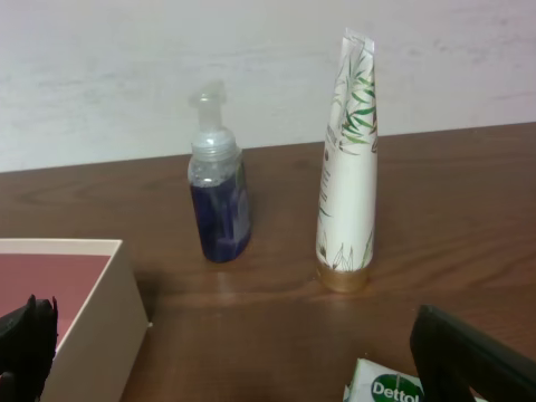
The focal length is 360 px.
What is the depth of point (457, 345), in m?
0.076
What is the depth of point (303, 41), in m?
0.510
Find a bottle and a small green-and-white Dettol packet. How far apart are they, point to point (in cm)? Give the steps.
Bottle: pixel (217, 173), depth ≈ 32.6 cm
Small green-and-white Dettol packet: pixel (381, 384), depth ≈ 21.6 cm
Gap in the image plane ≈ 17.0 cm
Depth gap = 32.6 - 21.6 = 11.0 cm
Total distance = √(gap in the image plane² + depth gap²) = √(17.0² + 11.0²) = 20.2 cm
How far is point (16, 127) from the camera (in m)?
0.577
